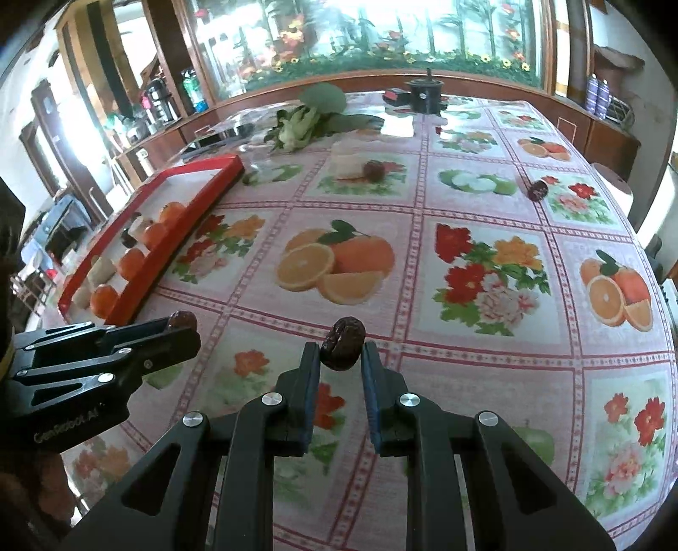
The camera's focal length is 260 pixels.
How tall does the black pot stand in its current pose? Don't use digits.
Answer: Fifty-nine millimetres.
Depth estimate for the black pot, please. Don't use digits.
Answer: Three hundred fifty-two millimetres.
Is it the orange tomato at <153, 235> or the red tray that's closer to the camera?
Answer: The red tray.
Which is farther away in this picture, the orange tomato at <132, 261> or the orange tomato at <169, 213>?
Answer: The orange tomato at <169, 213>.
